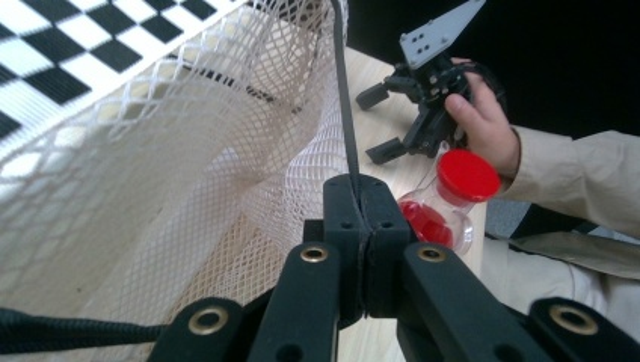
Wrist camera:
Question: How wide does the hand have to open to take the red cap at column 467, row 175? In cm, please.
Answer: about 4.1 centimeters

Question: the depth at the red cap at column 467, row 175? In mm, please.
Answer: about 220 millimeters

